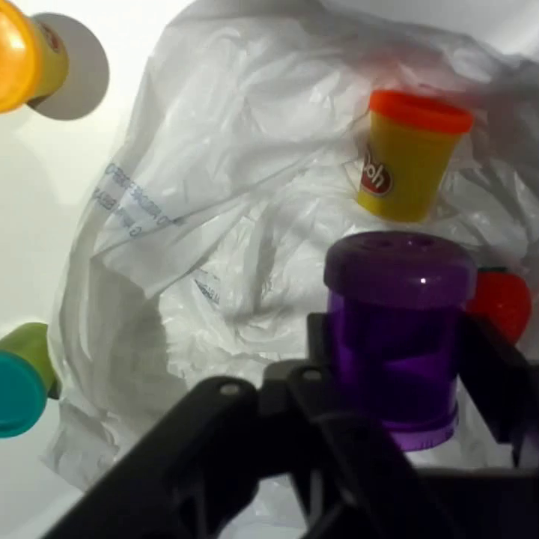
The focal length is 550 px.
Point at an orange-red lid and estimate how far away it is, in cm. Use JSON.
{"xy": [415, 111], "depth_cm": 26.3}
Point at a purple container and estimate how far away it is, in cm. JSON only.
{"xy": [399, 274], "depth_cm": 15.0}
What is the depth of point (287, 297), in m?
0.321
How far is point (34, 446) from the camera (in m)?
0.370
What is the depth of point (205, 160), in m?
0.271
